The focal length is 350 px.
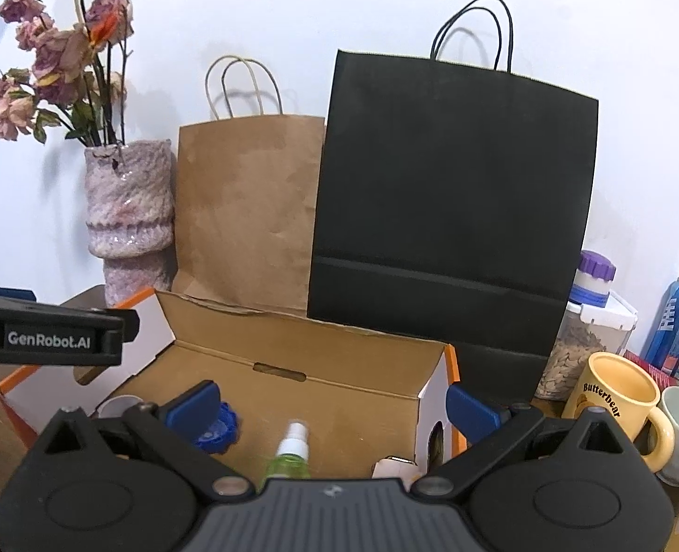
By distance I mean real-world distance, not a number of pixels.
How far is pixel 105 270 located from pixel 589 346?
616 millimetres

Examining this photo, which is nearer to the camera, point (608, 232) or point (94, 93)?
point (94, 93)

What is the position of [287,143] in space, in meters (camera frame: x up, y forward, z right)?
(0.146, 0.362, -0.056)

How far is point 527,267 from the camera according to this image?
28.9 cm

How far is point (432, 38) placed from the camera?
0.338 meters

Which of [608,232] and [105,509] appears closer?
[105,509]

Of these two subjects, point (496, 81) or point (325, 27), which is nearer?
point (496, 81)

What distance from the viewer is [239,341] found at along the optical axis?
0.362m

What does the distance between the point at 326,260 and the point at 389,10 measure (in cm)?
32.5

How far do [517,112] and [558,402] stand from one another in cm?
31.7

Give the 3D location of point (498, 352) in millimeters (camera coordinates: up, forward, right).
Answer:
(-75, 319, 161)

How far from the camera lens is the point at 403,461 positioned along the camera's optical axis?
210 millimetres

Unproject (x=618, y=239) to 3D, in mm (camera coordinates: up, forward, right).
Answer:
(58, 357, 377)

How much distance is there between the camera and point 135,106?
44.1 cm

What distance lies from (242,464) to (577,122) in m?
0.412

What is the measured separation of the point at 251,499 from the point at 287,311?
0.348m

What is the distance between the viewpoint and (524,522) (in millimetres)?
39

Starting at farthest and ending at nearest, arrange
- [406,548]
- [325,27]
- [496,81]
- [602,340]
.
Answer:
1. [325,27]
2. [602,340]
3. [496,81]
4. [406,548]

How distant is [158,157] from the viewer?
1.260 feet

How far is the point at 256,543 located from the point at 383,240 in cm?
29.2

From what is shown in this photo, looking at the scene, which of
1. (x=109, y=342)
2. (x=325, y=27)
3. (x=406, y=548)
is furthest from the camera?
(x=325, y=27)

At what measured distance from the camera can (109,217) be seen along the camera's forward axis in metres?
0.361

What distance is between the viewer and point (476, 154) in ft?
0.904
